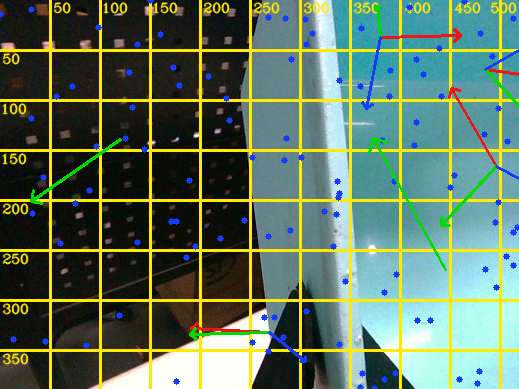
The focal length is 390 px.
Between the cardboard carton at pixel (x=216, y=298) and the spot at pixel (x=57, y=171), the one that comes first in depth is the spot at pixel (x=57, y=171).
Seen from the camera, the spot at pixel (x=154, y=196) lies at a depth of 62 cm.
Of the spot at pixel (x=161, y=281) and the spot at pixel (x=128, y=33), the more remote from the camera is the spot at pixel (x=161, y=281).
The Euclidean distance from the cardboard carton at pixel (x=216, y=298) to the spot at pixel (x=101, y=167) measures 108 cm.
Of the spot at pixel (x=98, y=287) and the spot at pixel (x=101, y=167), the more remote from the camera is the spot at pixel (x=98, y=287).
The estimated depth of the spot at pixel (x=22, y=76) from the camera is 42 cm.
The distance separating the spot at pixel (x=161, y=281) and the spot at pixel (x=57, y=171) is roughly 29 cm.
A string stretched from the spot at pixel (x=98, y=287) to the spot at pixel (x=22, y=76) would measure 37 cm.
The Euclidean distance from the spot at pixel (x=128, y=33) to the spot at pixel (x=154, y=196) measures 25 cm.
